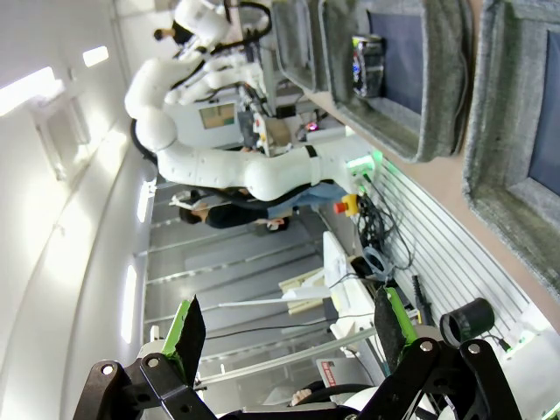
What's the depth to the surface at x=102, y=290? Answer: roughly 284.8 cm
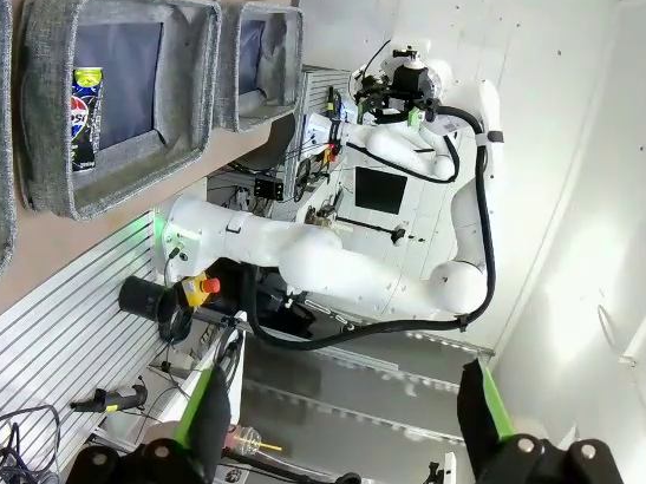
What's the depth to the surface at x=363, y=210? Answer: roughly 362.4 cm
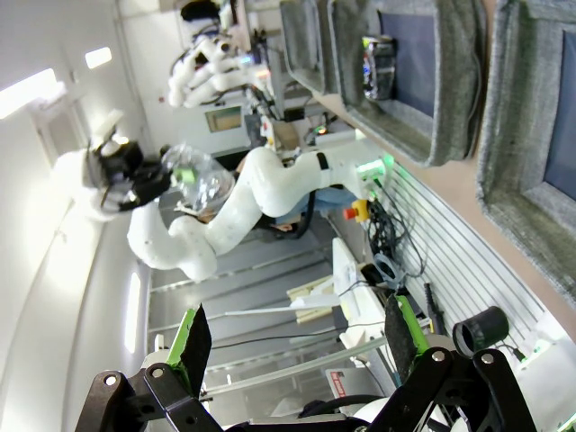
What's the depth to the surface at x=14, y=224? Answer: roughly 175.4 cm
